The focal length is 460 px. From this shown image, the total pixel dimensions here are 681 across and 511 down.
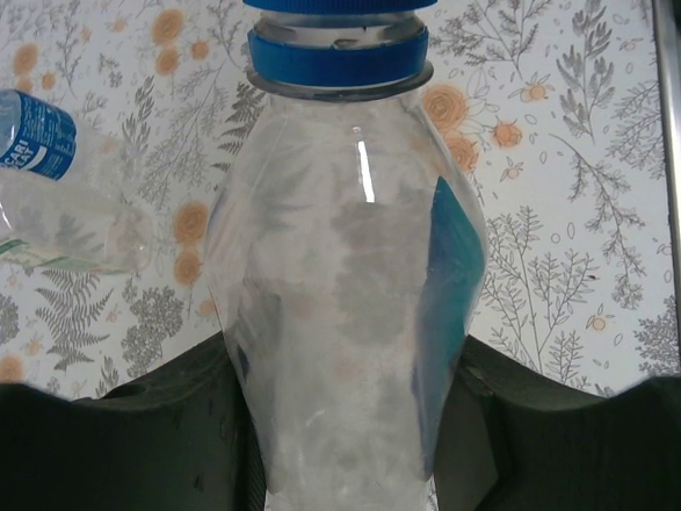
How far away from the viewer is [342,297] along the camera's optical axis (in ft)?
0.25

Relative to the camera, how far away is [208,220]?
16.06 inches

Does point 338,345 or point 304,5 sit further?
point 338,345

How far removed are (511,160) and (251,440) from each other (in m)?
0.29

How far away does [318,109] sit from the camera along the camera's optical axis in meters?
0.07

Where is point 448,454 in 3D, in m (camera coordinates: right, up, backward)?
(0.023, -0.043, -0.097)

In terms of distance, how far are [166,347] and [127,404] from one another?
363 mm

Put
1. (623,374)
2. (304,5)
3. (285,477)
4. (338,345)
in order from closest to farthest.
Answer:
(304,5) → (338,345) → (285,477) → (623,374)

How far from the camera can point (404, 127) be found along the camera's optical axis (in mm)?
73

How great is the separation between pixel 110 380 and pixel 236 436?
383 millimetres

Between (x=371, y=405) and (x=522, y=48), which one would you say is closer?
(x=371, y=405)

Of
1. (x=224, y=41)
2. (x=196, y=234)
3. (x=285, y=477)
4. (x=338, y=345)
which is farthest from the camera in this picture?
(x=224, y=41)

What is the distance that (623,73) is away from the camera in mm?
314

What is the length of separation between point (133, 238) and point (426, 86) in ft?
0.98

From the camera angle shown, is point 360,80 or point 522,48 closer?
point 360,80

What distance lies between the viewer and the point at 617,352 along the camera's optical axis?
289 mm

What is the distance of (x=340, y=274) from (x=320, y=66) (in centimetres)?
3.2

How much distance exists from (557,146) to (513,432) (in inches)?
12.03

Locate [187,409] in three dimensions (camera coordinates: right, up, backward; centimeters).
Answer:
(-2.3, -2.3, -6.7)

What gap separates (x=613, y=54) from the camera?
1.043ft

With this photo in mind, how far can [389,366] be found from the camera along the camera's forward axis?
0.09 m

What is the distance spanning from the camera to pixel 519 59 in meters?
0.34

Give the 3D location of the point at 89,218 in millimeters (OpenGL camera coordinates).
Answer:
(-213, 31, -385)
